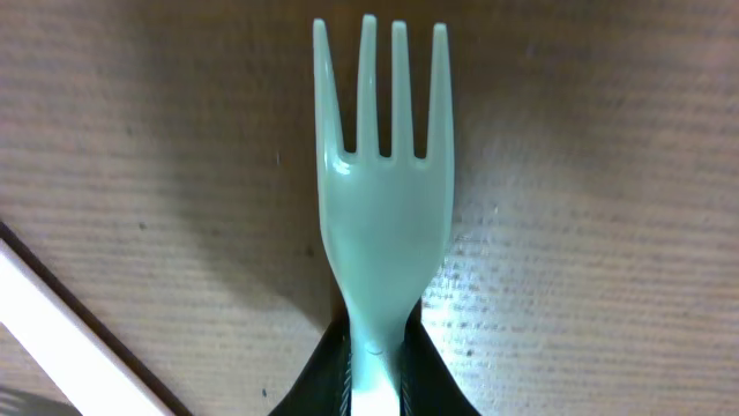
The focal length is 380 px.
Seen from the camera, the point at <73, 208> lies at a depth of 7.7 cm.
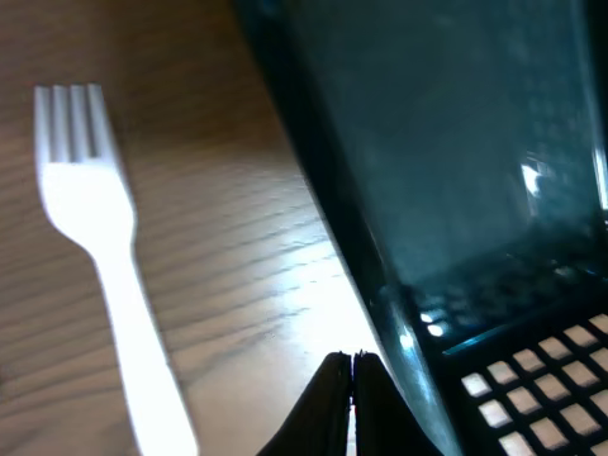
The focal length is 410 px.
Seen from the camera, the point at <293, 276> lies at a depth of 16.7 cm.
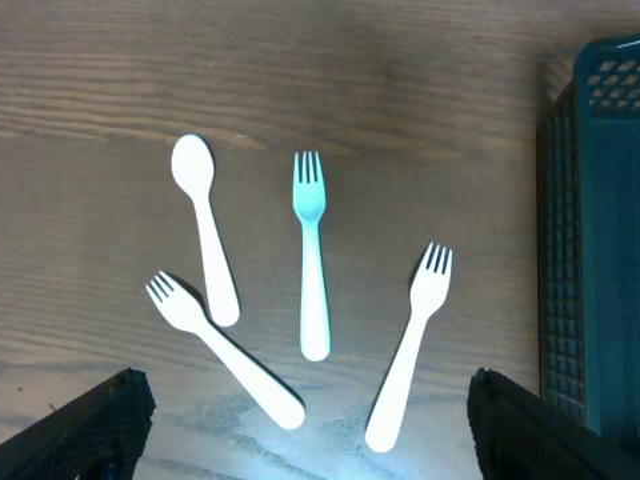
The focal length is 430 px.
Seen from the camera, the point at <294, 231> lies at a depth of 34.4 cm.
